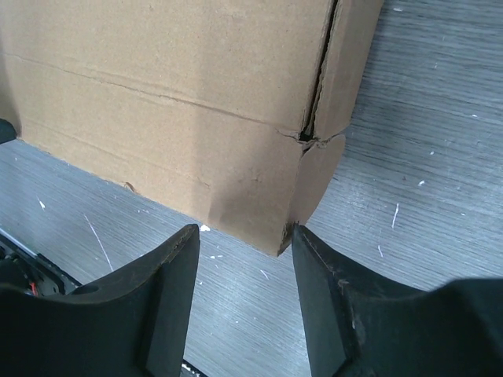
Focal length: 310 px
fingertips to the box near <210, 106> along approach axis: 1.4 inches
